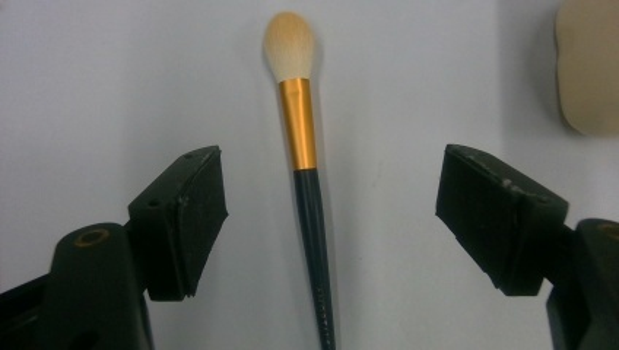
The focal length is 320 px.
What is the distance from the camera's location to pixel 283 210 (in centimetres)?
16.6

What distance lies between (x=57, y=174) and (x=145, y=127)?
5.1cm

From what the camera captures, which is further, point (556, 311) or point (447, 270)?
point (447, 270)

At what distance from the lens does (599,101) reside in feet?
0.474

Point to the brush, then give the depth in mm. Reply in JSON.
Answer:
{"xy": [304, 137], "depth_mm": 157}

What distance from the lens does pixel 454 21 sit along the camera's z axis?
0.172 m

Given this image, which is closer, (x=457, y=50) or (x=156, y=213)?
(x=156, y=213)

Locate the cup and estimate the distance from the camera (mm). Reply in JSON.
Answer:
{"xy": [589, 66], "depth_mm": 149}

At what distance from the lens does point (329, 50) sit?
169 millimetres

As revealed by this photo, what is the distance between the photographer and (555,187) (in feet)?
0.559

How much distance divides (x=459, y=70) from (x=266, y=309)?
164 mm

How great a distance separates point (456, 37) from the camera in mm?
172

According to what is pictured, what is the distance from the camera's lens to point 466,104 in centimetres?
17.1

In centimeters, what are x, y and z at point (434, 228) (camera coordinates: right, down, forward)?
(6.7, 2.8, 16.8)

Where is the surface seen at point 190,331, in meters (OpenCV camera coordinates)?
(-0.060, 0.080, 0.162)

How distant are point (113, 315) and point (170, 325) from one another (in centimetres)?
13.2

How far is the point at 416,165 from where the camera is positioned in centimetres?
16.9

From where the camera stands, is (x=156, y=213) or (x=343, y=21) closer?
(x=156, y=213)

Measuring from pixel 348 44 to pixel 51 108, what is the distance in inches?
6.28
